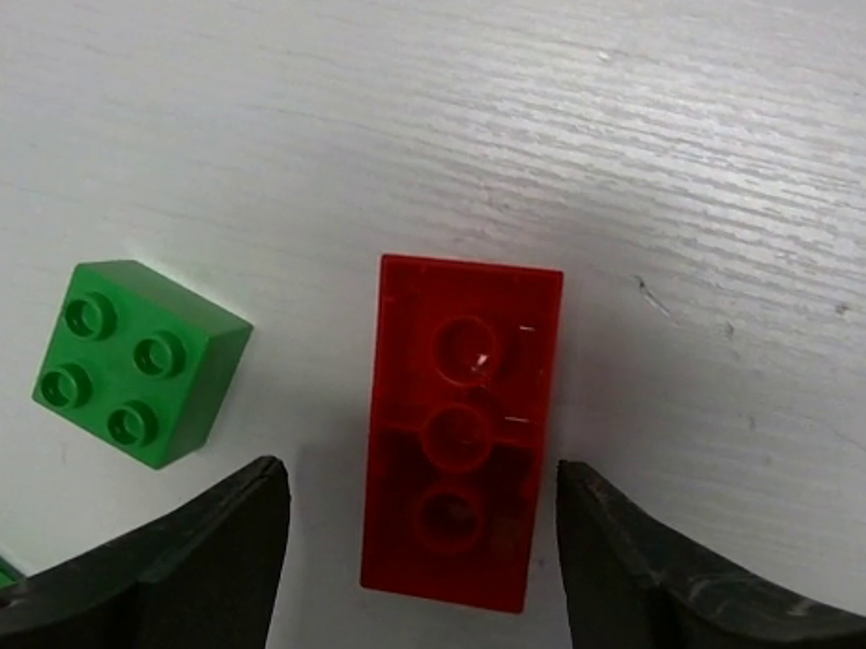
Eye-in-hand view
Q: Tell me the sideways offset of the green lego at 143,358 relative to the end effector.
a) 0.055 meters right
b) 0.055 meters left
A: b)
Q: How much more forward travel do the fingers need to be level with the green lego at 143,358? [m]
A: 0.015 meters.
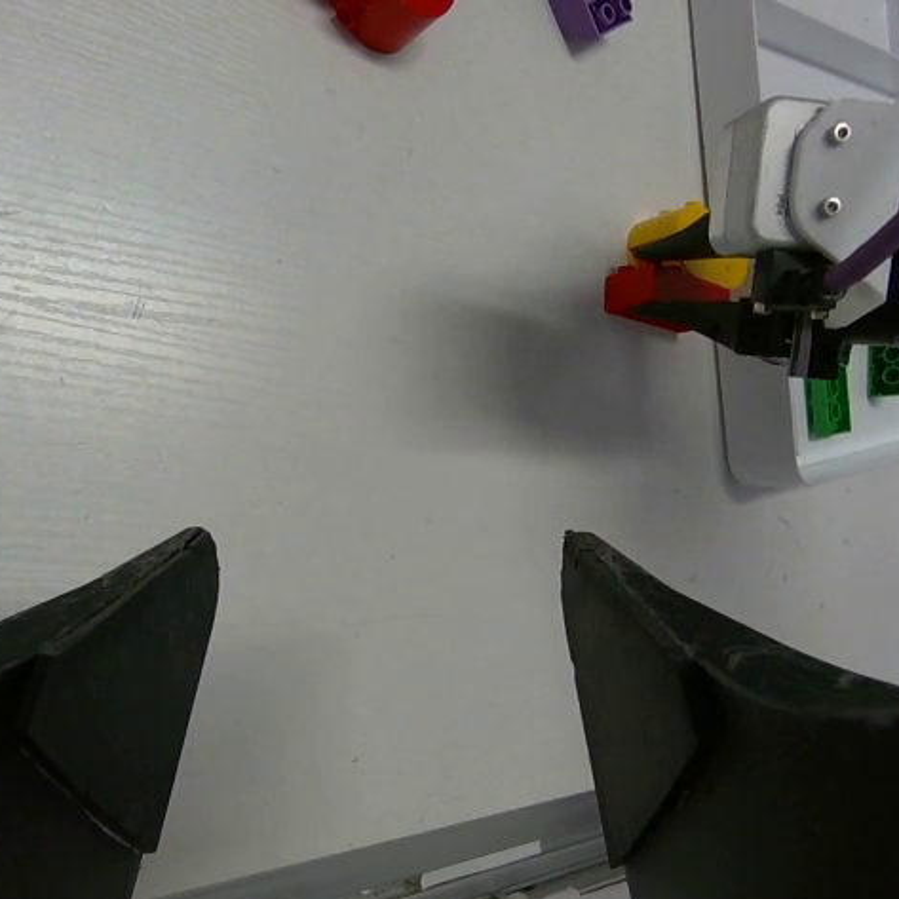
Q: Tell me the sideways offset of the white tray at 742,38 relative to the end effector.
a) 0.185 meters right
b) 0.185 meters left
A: a)
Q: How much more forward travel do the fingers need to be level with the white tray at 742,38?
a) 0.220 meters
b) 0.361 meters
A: b)
